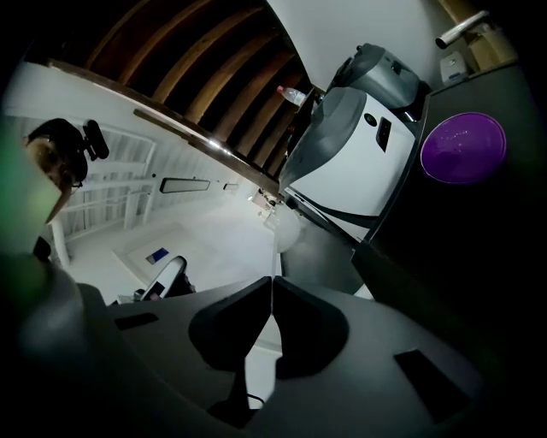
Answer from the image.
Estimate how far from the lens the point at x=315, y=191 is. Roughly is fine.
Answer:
Roughly 47 centimeters.
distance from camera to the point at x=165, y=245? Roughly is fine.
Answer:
Close to 132 centimeters.
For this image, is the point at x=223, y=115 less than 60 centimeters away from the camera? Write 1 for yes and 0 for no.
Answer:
0
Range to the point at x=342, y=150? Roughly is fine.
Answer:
Maybe 32 centimeters.
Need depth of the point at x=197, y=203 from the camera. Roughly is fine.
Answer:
294 centimeters, roughly.
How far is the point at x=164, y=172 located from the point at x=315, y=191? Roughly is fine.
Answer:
Approximately 211 centimeters.
